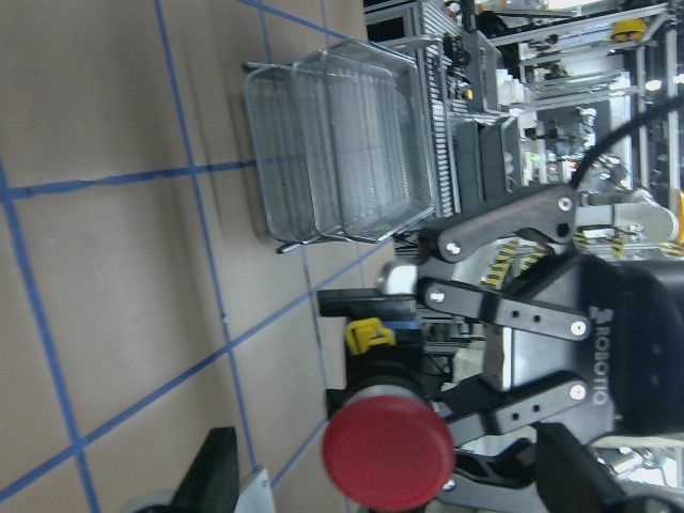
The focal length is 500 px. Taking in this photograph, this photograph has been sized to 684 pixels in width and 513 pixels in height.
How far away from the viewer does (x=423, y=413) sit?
0.597ft

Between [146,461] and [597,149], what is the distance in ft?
1.762

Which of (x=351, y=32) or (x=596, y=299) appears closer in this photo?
(x=596, y=299)

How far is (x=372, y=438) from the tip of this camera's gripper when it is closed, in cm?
2.3

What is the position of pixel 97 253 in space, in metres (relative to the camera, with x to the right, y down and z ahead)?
(-0.248, -0.005, 0.497)

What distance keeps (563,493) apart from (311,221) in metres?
0.663

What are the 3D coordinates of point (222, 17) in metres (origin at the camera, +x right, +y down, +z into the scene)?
(-0.170, -0.336, 0.690)

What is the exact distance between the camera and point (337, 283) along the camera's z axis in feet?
3.237

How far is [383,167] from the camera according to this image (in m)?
0.926

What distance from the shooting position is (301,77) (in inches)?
26.83

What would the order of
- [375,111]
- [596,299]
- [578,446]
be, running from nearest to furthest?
1. [578,446]
2. [596,299]
3. [375,111]

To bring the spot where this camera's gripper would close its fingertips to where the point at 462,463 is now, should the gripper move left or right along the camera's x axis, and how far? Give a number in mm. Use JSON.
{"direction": "right", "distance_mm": 38}

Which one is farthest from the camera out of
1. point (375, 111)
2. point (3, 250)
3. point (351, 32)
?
point (351, 32)

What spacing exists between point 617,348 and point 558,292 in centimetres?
3.3

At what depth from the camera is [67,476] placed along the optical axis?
459 millimetres

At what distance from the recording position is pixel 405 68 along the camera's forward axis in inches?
35.53

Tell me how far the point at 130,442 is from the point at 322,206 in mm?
395

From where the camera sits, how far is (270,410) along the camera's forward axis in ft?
2.507

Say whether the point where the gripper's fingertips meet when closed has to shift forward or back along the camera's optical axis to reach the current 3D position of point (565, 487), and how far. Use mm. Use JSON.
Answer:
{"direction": "back", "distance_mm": 35}

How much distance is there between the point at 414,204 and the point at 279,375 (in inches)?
16.49

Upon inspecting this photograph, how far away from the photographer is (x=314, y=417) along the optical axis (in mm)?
885

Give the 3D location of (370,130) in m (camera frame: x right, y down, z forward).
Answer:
(0.045, -0.227, 0.881)

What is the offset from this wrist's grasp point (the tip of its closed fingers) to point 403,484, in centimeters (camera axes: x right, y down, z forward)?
(0.9, 2.6, 2.2)

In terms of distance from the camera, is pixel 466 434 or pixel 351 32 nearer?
pixel 466 434

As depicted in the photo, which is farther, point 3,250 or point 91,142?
point 91,142

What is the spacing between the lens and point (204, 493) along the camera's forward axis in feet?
0.374

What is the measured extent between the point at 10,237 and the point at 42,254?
0.104 feet
